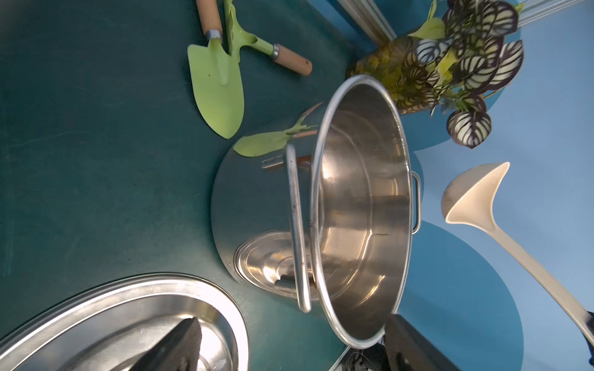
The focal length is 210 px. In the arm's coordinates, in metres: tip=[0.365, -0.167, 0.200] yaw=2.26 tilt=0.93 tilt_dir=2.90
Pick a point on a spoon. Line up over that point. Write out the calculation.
Spoon: pixel (479, 179)
Spot straight below the gripper: (164, 246)
Error right in the image ≈ 0.270 m
Error up in the image ≈ 0.069 m
Image right, in the arm's axes = (cos(yaw), sin(yaw)) = (cos(2.26), sin(2.26)) = (-0.636, 0.772)
Image up, in the arm's axes = (-sin(yaw), cos(yaw)) = (-0.772, -0.636)
Move = error right · image right + error up · image up = 0.270 · (-0.636, 0.772) + 0.069 · (-0.772, -0.636) = (-0.225, 0.165) m
New position = tip + move = (0.365, -0.167) + (-0.225, 0.165) = (0.140, -0.002) m
Distance to move = √((-0.225)² + 0.165²) = 0.279 m
Lined up before moving (within 0.02 m)? 0.279 ≥ 0.02, so no
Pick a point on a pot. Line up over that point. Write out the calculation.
Pot: pixel (333, 183)
Spot straight below the gripper: (164, 246)
Error right in the image ≈ 0.236 m
Error up in the image ≈ 0.072 m
Image right, in the arm's axes = (cos(yaw), sin(yaw)) = (cos(2.26), sin(2.26)) = (-0.636, 0.772)
Image up, in the arm's axes = (-sin(yaw), cos(yaw)) = (-0.772, -0.636)
Move = error right · image right + error up · image up = 0.236 · (-0.636, 0.772) + 0.072 · (-0.772, -0.636) = (-0.206, 0.136) m
New position = tip + move = (0.365, -0.167) + (-0.206, 0.136) = (0.159, -0.031) m
Distance to move = √((-0.206)² + 0.136²) = 0.247 m
Lined up before moving (within 0.02 m)? 0.247 ≥ 0.02, so no
